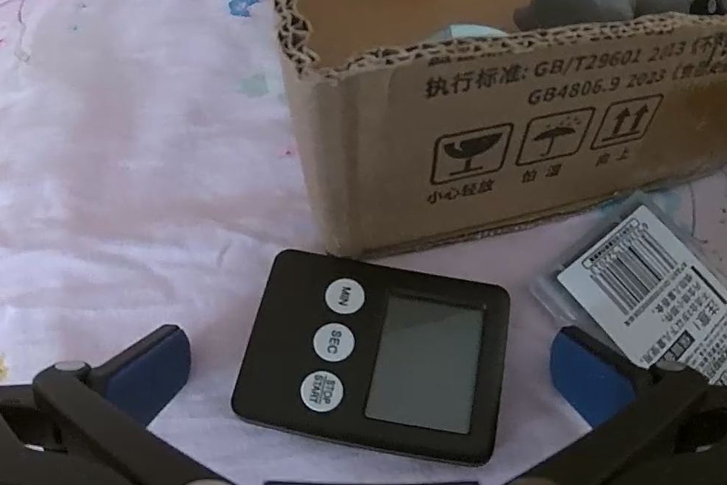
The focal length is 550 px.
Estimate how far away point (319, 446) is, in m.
0.135
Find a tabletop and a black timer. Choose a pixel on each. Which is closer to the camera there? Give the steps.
Tabletop: at (30, 119), depth ≈ 19.6 cm
Black timer: at (374, 356), depth ≈ 14.0 cm
Compare the depths: 14.0 < 19.6
Closer: black timer
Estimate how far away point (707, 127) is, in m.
0.154
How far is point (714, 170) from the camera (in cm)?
18.1
